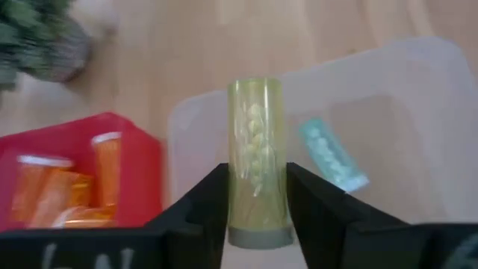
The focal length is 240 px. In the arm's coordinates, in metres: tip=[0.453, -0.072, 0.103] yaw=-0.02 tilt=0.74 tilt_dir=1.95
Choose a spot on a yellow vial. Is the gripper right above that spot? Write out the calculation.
Yellow vial: at (256, 166)
Going straight down, the gripper lands at: (261, 175)
Offset right in the image ≈ 0.002 m
Offset up in the image ≈ 0.001 m
Image right, in the arm's axes = (cos(yaw), sin(yaw)) = (cos(-0.02), sin(-0.02)) = (1.000, -0.020)
Image up, in the arm's axes = (-sin(yaw), cos(yaw)) = (0.020, 1.000)
Move = offset right × image right + offset up × image up = 0.002 × (1.000, -0.020) + 0.001 × (0.020, 1.000) = (0.002, 0.001) m
Goal = tip + move = (0.453, -0.072) + (0.002, 0.001) = (0.455, -0.071) m
Length of the move = √(0.002² + 0.001²) = 0.002 m
Lined up (within 0.02 m)? 0.002 < 0.02, so yes
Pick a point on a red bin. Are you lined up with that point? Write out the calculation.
Red bin: at (134, 152)
Going straight down, the gripper lands at: (261, 175)
Offset right in the image ≈ -0.128 m
Offset up in the image ≈ 0.033 m
Image right, in the arm's axes = (cos(yaw), sin(yaw)) = (cos(-0.02), sin(-0.02)) = (1.000, -0.020)
Image up, in the arm's axes = (-sin(yaw), cos(yaw)) = (0.020, 1.000)
Move = offset right × image right + offset up × image up = -0.128 × (1.000, -0.020) + 0.033 × (0.020, 1.000) = (-0.127, 0.036) m
Goal = tip + move = (0.453, -0.072) + (-0.127, 0.036) = (0.326, -0.036) m
Length of the move = √((-0.127)² + 0.036²) = 0.132 m
Lined up (within 0.02 m)? 0.132 ≥ 0.02, so no
